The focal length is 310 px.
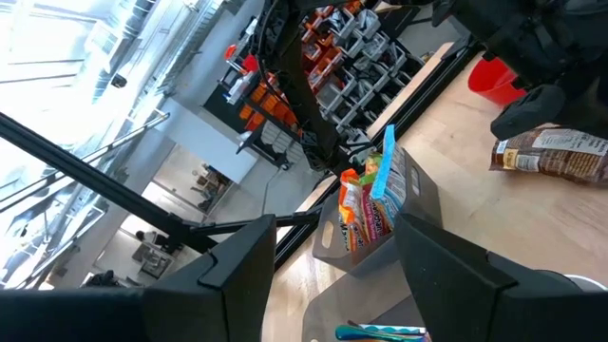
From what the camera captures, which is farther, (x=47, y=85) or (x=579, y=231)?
(x=47, y=85)

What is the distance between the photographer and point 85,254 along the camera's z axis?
440.4cm

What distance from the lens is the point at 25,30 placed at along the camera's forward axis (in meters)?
2.856

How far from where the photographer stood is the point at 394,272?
1.412 feet

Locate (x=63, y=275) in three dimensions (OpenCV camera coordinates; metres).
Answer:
(-3.453, 1.451, 4.336)

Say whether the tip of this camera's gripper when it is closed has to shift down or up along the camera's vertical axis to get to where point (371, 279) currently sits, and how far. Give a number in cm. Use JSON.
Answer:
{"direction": "down", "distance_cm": 12.5}

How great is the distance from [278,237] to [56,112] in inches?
163.59

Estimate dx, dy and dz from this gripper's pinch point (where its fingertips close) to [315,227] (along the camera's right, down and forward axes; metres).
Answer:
(0.015, 0.113, 0.634)

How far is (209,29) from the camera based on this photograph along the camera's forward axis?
4.513 metres

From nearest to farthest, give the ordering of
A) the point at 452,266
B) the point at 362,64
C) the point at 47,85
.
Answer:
the point at 452,266
the point at 362,64
the point at 47,85

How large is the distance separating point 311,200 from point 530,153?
1.903 ft

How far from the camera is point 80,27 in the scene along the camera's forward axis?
11.214ft

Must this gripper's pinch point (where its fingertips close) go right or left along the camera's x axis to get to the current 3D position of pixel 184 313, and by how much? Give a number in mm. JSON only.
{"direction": "left", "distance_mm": 28}

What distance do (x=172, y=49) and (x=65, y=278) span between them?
11.839ft

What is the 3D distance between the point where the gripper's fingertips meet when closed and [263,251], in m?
0.033

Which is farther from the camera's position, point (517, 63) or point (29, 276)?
point (29, 276)

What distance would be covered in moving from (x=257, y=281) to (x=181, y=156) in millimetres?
5066

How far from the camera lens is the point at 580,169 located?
0.945 feet

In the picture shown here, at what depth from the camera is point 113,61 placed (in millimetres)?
3697

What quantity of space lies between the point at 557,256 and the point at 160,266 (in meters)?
5.076

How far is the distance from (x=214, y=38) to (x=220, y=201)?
2.492 m

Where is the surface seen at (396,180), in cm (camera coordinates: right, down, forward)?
(11.3, 1.0, 38.2)

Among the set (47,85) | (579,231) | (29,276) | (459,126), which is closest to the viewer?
(579,231)

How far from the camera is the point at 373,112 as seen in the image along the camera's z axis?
2.290 metres

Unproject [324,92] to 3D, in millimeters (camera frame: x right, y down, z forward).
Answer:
(140, -596, 2276)

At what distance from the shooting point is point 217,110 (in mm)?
4614

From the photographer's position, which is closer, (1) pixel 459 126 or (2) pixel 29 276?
(1) pixel 459 126
